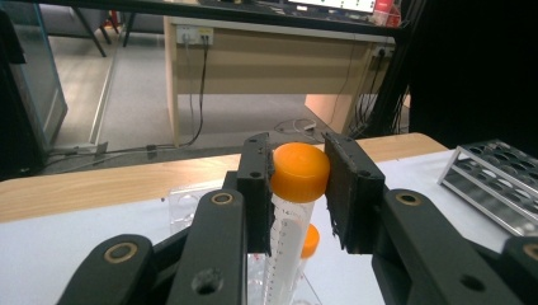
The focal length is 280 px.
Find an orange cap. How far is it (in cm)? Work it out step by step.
Position in the image: (300, 178)
Opposite edges: (276, 171), (328, 174)
Span in pixels = √((328 − 276)² + (174 − 171)²) = 52 px
Physical span ≈ 1.9 cm
Distance = focal length × physical span / span in pixels = 280 × 1.9 / 52 = 10.2 cm
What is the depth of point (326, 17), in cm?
131.0
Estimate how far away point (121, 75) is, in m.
2.435
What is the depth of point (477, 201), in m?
0.397
